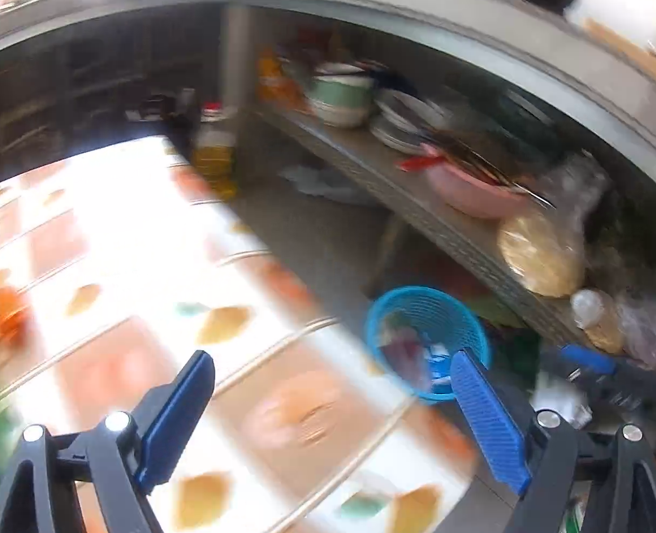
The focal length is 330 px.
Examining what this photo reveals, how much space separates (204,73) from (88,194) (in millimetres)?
1272

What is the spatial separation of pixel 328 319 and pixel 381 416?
95mm

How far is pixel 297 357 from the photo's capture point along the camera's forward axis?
0.25m

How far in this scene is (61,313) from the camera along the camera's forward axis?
0.743ft

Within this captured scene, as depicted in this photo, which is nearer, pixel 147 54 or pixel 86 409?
pixel 86 409

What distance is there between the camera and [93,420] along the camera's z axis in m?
0.18

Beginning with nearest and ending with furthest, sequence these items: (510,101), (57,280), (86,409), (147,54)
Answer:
(86,409) < (57,280) < (510,101) < (147,54)

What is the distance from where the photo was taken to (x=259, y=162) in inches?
46.07

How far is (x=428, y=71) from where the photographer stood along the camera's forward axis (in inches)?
36.47

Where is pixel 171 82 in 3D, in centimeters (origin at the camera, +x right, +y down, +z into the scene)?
(-70.5, -82.7, 120.4)

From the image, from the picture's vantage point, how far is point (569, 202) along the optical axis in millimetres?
463

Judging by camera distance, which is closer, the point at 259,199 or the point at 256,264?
the point at 256,264

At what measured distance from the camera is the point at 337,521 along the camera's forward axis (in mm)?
164

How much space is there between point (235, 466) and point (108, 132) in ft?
5.12

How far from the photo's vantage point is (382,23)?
0.46 metres

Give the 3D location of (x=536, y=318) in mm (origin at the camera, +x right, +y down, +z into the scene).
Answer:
(373, 92, 507)

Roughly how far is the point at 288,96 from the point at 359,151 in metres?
0.33

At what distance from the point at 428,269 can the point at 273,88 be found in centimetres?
69.2

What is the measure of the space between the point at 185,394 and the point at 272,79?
998 mm

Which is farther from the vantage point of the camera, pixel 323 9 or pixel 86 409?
pixel 323 9

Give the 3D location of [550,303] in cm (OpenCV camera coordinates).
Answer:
(39.7, 6.7, 49.5)

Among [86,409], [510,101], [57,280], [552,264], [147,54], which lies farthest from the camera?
[147,54]

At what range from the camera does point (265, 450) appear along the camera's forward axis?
19.2 cm
